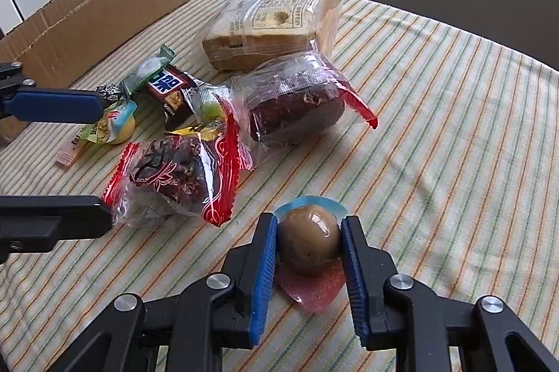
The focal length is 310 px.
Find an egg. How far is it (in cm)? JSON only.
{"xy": [307, 230], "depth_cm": 11.2}
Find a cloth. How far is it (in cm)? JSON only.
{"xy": [500, 176], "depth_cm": 14.0}
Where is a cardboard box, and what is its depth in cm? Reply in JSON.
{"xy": [100, 11], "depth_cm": 21.1}
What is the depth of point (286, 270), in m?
0.117
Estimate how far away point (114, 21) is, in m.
0.231
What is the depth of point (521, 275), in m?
0.106
